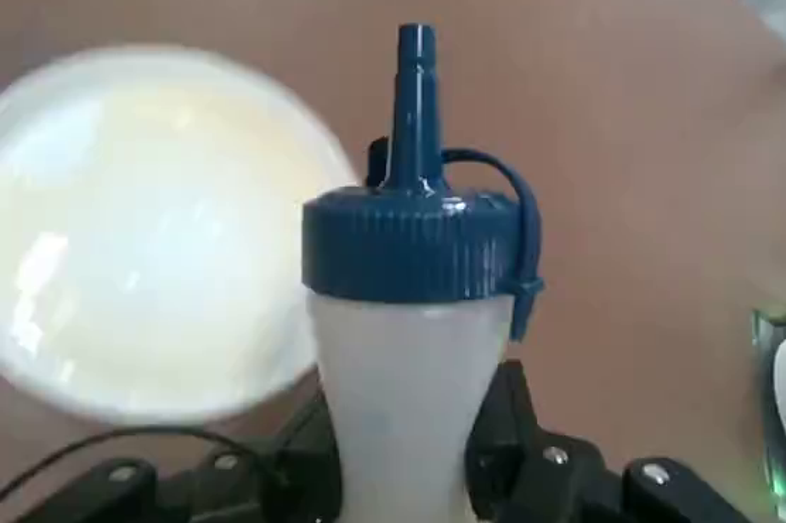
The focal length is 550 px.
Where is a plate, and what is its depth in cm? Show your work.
Pixel: (150, 238)
Opposite edges: (177, 48), (177, 423)
Span in pixels = 423 − 48 = 375 px
Physical span ≈ 18.6 cm
Depth = focal length × physical span / span in pixels = 550 × 18.6 / 375 = 27.3 cm
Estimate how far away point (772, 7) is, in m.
3.094
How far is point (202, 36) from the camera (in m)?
0.319
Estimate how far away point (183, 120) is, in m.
0.288
